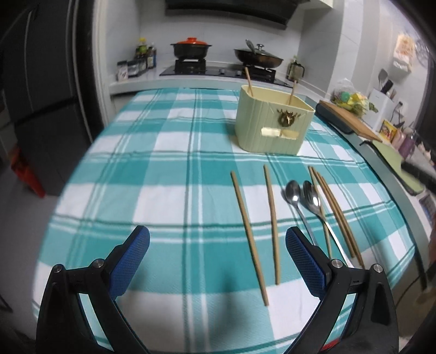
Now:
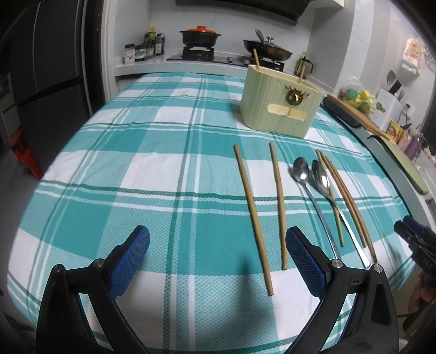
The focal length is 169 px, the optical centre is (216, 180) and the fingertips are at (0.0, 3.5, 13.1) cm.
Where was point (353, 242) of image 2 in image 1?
[341, 254]
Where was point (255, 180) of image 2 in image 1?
[251, 206]
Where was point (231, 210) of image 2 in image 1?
[231, 237]
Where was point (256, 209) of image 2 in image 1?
[252, 234]
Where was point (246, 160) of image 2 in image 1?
[243, 186]
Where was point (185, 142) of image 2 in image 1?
[186, 173]
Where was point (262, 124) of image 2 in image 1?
[256, 146]
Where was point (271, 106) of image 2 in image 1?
[264, 129]
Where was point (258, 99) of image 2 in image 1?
[252, 124]
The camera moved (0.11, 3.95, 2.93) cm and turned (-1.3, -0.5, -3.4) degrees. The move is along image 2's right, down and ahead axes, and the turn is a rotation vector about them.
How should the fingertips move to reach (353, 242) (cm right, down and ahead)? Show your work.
In image 1: (341, 254)
Lens distortion: too large to triangulate
Depth by eye ~ 17.4 cm
Right of the camera ~ 20.2 cm
Down from the camera ~ 9.2 cm
Offset = (right, down, depth) - fingertips = (20.2, 9.2, 17.4) - (0.0, 3.5, 13.1) = (20.2, 5.7, 4.3) cm
Between the fingers? no
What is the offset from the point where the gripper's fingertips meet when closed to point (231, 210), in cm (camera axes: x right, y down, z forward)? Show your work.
In image 1: (231, 237)
Lens distortion: too large to triangulate
Depth by eye ~ 19.4 cm
Right of the camera = (x - centre x) * depth / focal length = (231 - 216) * 19.4 / 169 = 1.7 cm
Down from the camera = (y - centre y) * depth / focal length = (210 - 180) * 19.4 / 169 = 3.4 cm
Offset = (right, down, depth) - fingertips = (1.7, 3.4, 19.4) - (0.0, 3.5, 13.1) = (1.7, -0.1, 6.3) cm
Between the fingers? no
